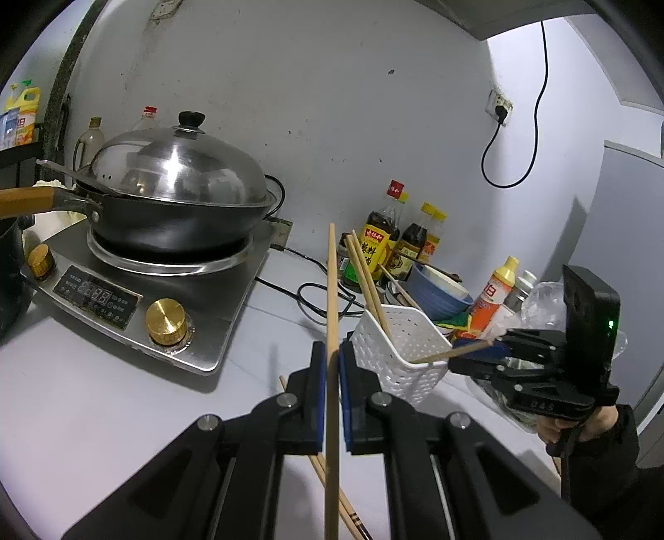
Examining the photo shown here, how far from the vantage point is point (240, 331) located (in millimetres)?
344

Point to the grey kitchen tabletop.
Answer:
[103, 399]

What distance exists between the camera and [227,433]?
0.066 m

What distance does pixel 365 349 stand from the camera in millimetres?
272

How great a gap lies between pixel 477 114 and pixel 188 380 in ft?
2.823

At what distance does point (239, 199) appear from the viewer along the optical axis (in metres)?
0.286

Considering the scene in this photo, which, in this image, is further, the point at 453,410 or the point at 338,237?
the point at 338,237

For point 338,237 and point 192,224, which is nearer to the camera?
point 192,224

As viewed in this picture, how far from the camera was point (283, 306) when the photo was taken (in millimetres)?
439

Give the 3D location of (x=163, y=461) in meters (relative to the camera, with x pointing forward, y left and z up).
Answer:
(0.046, 0.046, -0.049)

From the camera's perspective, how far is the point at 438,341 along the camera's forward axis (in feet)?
0.959

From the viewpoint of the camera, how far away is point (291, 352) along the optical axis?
348mm

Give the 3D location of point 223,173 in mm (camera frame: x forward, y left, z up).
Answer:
(270, 128, 134)

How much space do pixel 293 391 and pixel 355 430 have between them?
0.094 ft

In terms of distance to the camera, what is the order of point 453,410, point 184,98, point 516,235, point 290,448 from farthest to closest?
point 516,235
point 184,98
point 453,410
point 290,448

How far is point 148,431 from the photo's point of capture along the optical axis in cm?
16.6

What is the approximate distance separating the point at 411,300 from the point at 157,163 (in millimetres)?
497

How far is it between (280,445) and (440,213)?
666 millimetres

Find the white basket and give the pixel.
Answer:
(398, 352)
